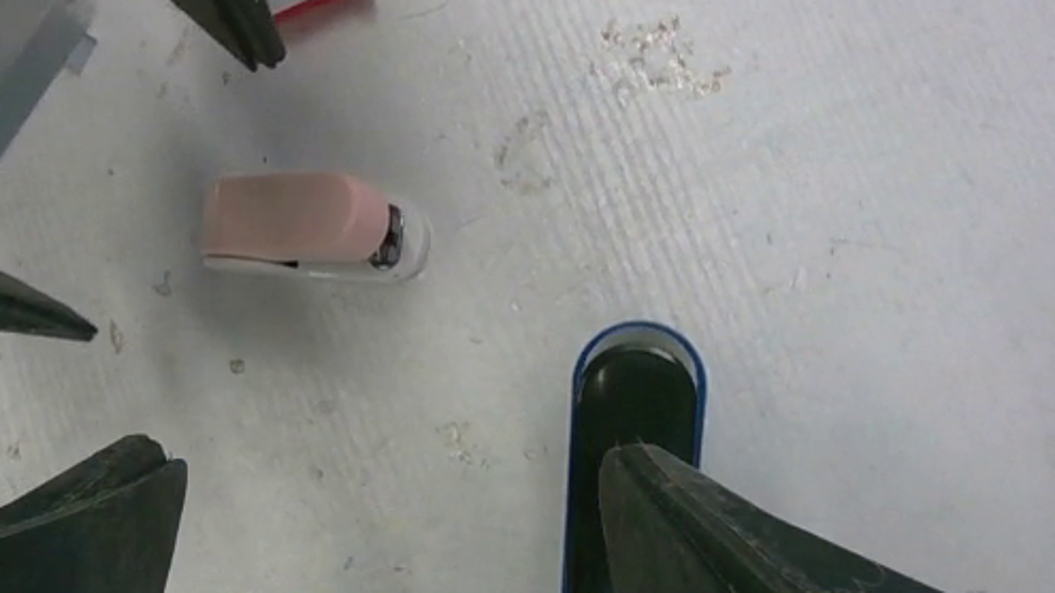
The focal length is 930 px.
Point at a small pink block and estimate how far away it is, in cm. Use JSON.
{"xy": [307, 229], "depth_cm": 24.5}
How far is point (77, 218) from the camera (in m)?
0.315
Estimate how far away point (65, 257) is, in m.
0.315
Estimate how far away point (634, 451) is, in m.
0.137
